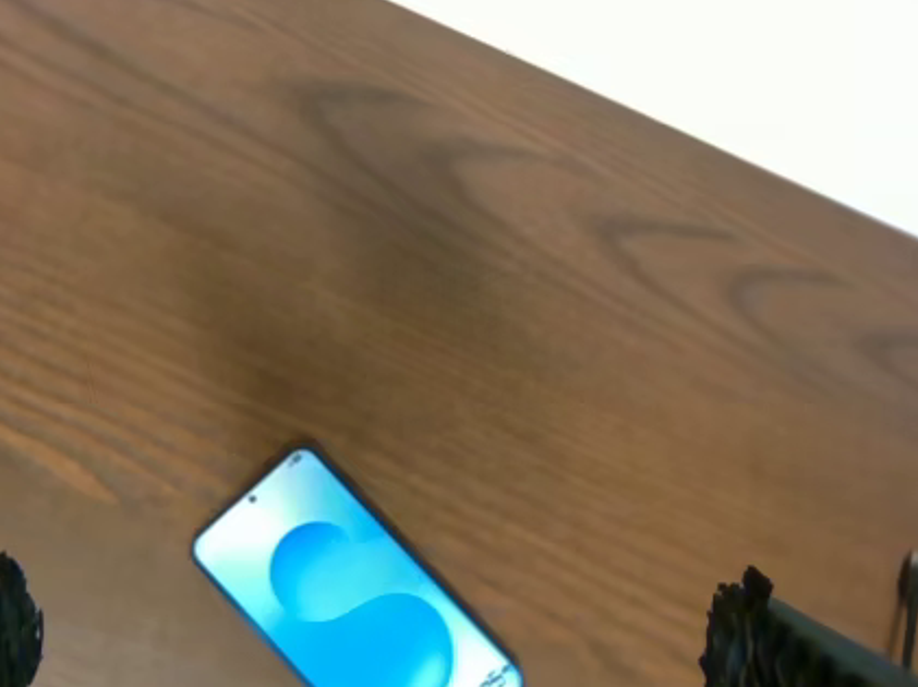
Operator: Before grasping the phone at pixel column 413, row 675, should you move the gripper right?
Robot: yes
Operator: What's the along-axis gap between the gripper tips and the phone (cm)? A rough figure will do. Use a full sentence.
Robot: Only counting the approach direction, the phone is forward of the fingertip plane by 16 centimeters.
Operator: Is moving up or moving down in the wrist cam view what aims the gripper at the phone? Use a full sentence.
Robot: In the wrist camera image, pointing straight at the phone requires the gripper to move down.
